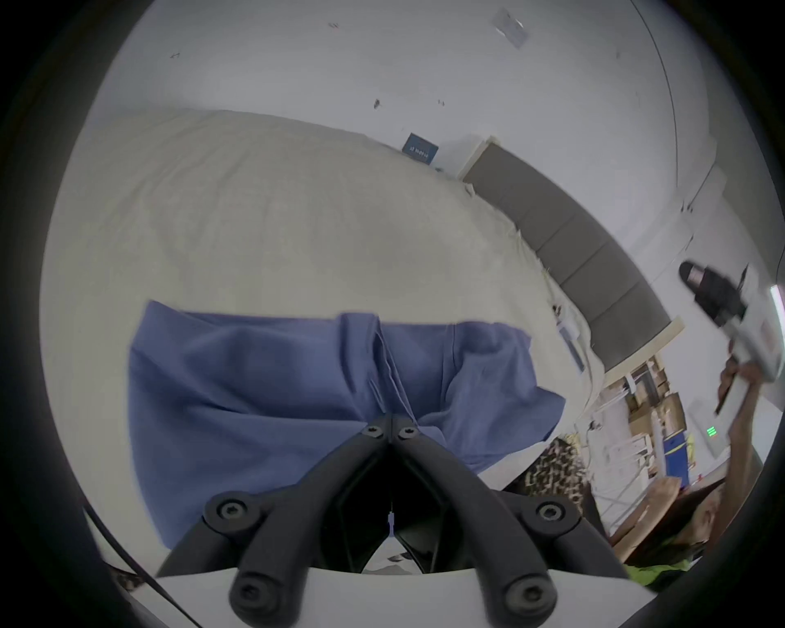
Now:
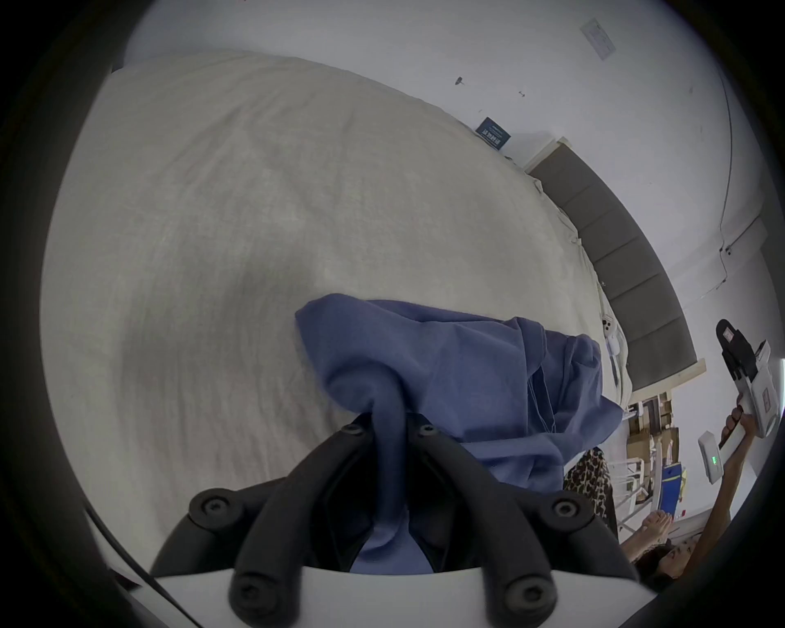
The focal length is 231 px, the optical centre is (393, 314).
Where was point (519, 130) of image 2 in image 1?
[446, 139]
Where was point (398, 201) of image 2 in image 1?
[252, 231]
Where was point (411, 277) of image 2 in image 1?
[242, 293]
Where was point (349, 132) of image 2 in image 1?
[229, 179]
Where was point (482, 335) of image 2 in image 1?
[290, 334]
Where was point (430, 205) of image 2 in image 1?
[288, 227]
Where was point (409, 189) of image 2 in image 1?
[269, 218]
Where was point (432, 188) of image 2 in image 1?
[299, 211]
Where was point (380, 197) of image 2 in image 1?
[234, 231]
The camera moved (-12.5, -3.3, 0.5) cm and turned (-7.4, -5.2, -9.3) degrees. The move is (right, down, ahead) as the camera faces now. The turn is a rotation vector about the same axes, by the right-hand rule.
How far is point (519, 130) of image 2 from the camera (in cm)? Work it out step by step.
In image 1: (446, 139)
Lens distortion: too large to triangulate
Depth ≈ 80.5 cm
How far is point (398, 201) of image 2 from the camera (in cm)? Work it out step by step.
In image 1: (252, 231)
Lens distortion: too large to triangulate
Depth ≈ 21.2 cm
